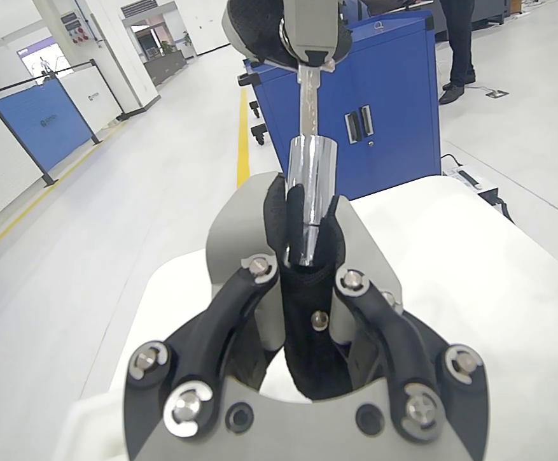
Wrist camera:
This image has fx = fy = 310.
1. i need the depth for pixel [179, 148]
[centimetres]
337.6 centimetres.
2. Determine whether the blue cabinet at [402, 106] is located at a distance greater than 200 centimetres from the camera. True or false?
False.
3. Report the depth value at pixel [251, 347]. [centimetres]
8.6 centimetres.
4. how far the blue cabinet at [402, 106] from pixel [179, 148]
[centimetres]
284.4 centimetres.
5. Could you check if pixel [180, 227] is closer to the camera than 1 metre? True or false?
False.
